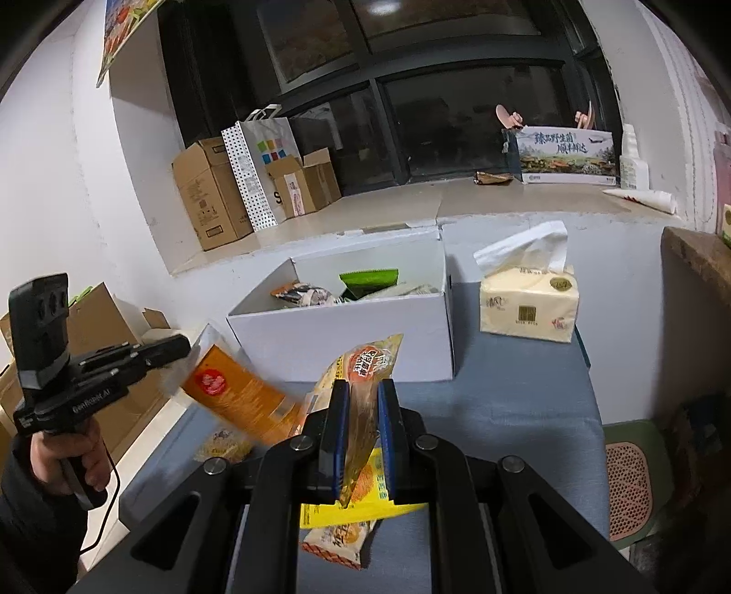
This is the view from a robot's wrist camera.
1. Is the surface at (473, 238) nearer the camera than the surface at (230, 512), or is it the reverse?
The surface at (230, 512)
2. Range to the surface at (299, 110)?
888 mm
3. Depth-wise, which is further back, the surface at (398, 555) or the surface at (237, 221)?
The surface at (237, 221)
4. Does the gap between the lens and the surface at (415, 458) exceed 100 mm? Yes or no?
No
